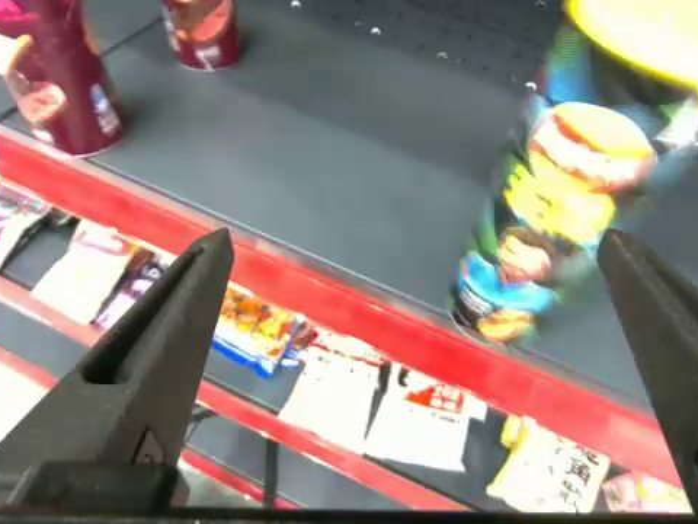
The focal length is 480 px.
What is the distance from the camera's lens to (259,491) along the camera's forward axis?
996 millimetres

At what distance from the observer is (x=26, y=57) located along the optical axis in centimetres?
30.7

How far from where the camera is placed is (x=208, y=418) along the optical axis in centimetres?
106.8

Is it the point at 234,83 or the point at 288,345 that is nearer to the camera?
the point at 234,83

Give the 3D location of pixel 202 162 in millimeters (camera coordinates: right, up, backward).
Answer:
(-117, 80, -390)

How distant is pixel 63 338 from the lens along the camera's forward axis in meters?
1.14

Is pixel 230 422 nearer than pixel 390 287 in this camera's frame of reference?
No

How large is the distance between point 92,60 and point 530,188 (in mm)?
304

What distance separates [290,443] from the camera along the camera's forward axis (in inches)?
27.14

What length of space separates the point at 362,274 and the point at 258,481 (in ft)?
2.73

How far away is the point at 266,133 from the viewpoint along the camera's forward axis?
0.42 metres

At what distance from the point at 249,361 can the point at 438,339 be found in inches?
18.03

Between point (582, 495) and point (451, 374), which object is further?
point (582, 495)

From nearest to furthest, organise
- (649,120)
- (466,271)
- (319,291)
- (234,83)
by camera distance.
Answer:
(649,120)
(466,271)
(319,291)
(234,83)

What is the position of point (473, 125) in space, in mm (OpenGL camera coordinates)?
(118, 129, -446)

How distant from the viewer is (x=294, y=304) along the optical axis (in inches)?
13.59

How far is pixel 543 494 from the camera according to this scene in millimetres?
625

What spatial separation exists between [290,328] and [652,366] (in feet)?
2.16

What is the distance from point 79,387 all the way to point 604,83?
0.17 metres

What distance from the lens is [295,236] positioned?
34.8 cm

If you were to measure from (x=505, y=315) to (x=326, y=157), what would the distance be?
0.21m

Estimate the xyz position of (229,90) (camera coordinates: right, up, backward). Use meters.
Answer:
(-0.111, 0.158, -0.448)

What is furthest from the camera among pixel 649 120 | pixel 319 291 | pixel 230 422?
pixel 230 422
